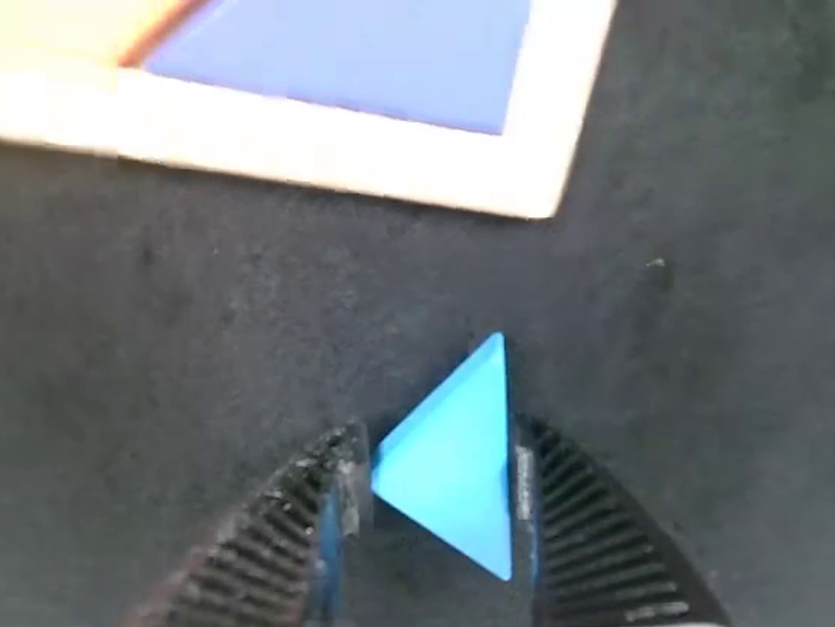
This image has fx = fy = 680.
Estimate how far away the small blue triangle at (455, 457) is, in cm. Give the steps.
Real span ≈ 2.4 cm
Edges: (376, 459), (508, 456)
Span in the image = √((508 − 376)² + (459 − 456)²) = 132 px
Depth = focal length × real span ÷ span in the image = 680 × 2.4 ÷ 132 = 12.4 cm
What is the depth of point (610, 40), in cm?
10.3
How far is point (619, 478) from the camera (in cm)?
14.2
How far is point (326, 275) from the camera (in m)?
0.12
